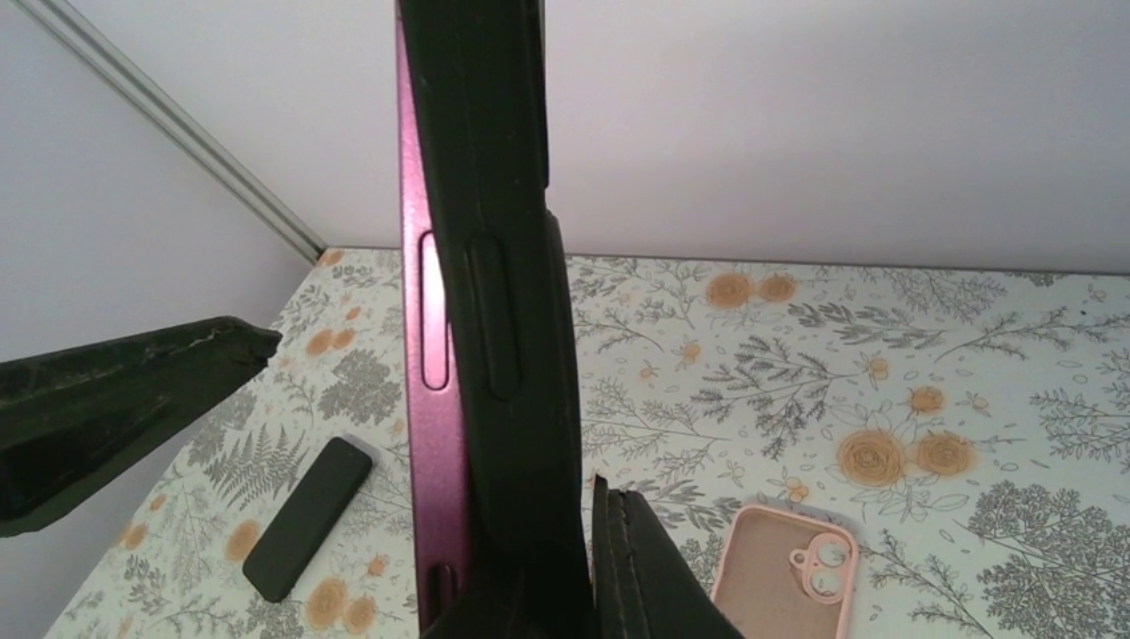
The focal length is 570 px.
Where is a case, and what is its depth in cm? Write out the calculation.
Location: (790, 555)
Edge pixels: (720, 566), (853, 586)
Span in pixels = √((853 - 720)² + (586 - 566)²) = 134 px
Actual span ≈ 7.7 cm
Distance from the camera = focal length · actual span / span in pixels = 570 · 7.7 / 134 = 32.8 cm
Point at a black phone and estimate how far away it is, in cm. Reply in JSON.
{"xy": [331, 482], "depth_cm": 54.9}
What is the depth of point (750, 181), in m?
0.44
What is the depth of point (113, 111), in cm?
65.3
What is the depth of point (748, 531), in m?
0.37
